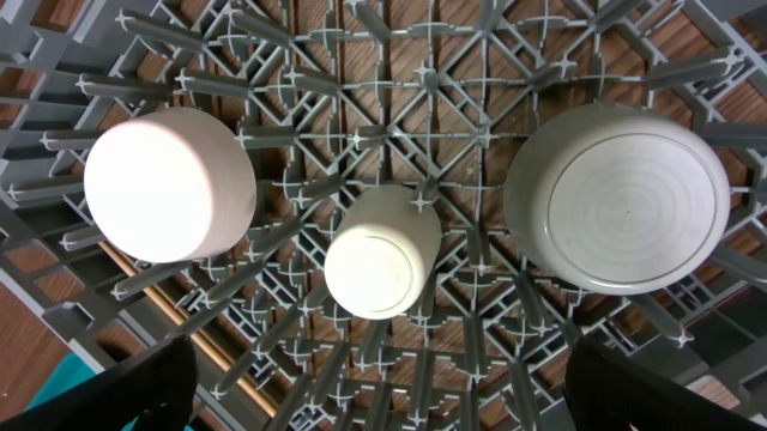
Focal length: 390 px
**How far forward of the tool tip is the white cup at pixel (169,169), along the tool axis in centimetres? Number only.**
17

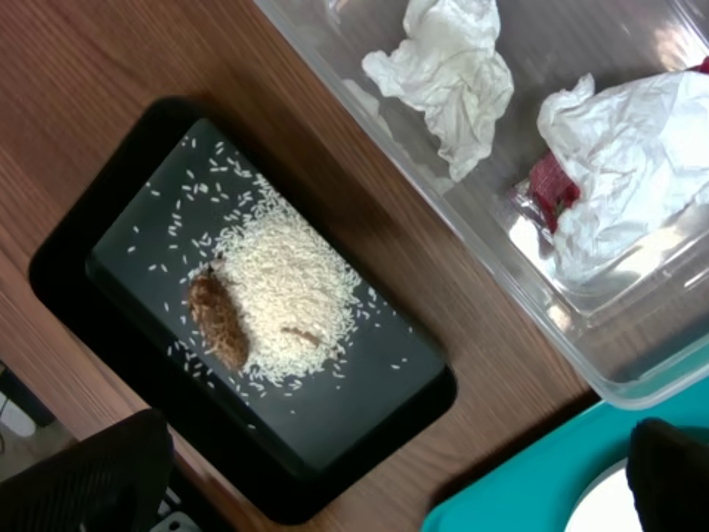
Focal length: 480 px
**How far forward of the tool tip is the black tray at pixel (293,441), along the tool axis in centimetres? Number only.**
21

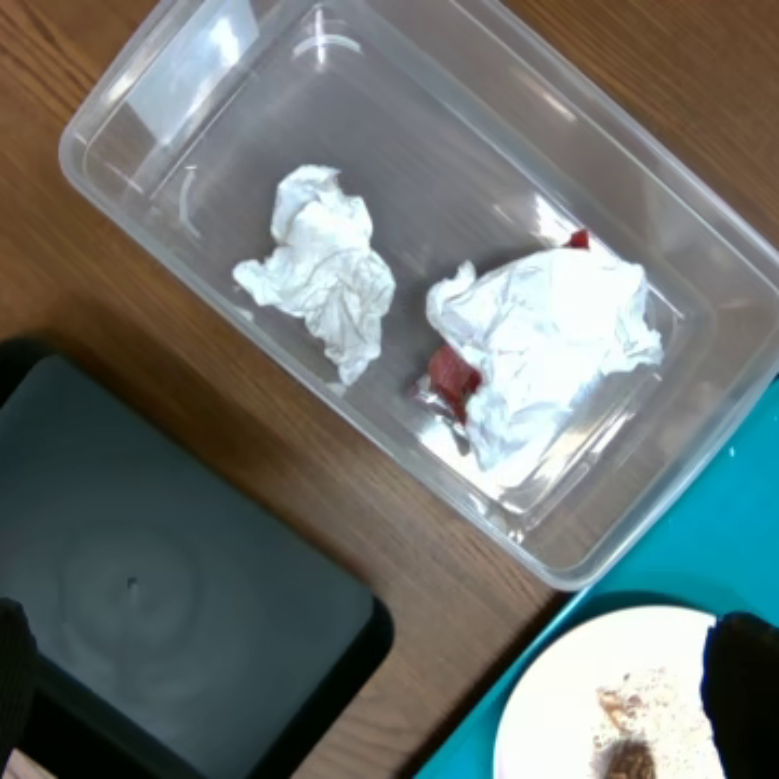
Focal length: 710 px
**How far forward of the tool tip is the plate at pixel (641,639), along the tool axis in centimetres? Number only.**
24

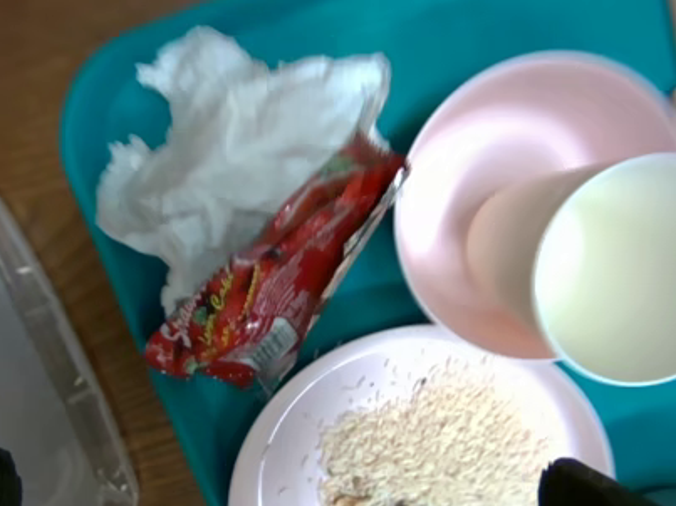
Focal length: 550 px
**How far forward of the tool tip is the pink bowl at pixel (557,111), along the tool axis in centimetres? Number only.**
17

